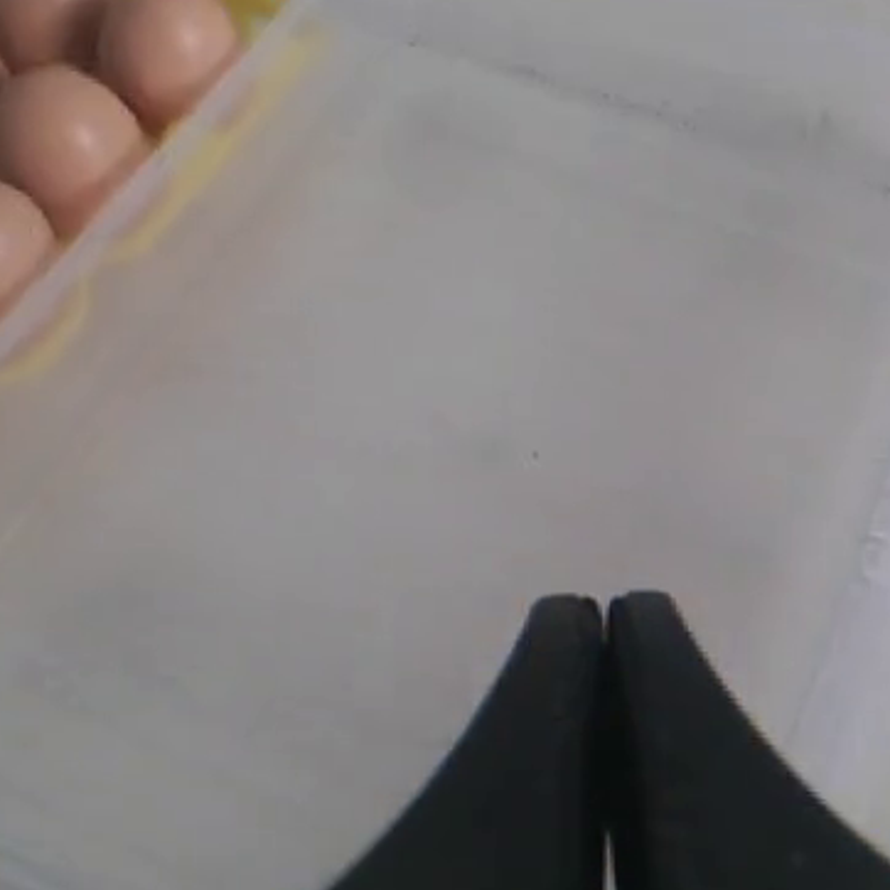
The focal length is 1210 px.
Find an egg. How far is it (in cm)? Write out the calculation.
Position in the image: (52, 138)
Edges: (3, 88), (112, 188)
Size in pixels = √((112 − 3)² + (188 − 88)²) = 148 px
True size ≈ 3.9 cm
Depth = focal length × true size / size in pixels = 1210 × 3.9 / 148 = 31.9 cm
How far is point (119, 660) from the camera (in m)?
0.33
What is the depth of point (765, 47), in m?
0.40
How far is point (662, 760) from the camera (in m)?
0.09
